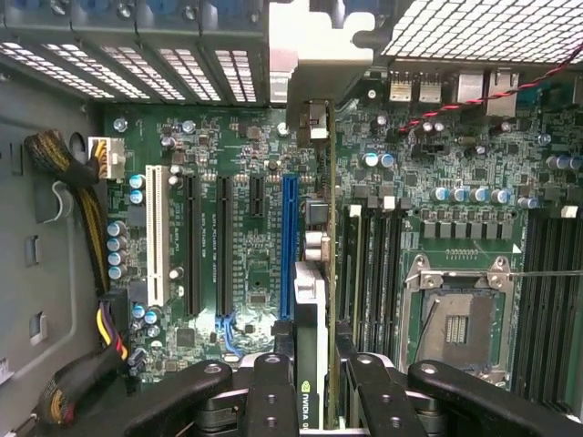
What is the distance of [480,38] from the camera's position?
0.535ft

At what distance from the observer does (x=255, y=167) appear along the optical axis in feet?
0.744

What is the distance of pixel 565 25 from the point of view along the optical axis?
14.7 centimetres

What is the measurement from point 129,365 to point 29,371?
0.069 metres

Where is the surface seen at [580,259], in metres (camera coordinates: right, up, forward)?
(0.197, -0.025, 0.241)

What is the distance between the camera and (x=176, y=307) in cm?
23.4

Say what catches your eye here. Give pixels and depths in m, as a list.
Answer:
- square processor socket [455,319]: 0.242 m
- gpu [311,299]: 0.131 m
- green motherboard [246,146]: 0.225 m

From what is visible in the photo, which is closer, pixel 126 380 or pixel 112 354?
pixel 112 354

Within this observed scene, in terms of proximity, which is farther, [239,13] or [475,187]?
[475,187]

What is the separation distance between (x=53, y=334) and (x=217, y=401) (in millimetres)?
141

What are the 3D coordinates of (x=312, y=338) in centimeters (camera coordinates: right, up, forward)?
(0.8, -4.1, 12.8)

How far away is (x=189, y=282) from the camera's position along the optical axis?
229 mm

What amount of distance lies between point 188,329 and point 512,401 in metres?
0.194

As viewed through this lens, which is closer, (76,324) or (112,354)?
(112,354)

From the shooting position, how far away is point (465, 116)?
22.1 centimetres

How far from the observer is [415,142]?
0.229 metres

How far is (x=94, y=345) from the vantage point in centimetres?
22.7

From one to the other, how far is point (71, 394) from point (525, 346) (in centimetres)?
27.8
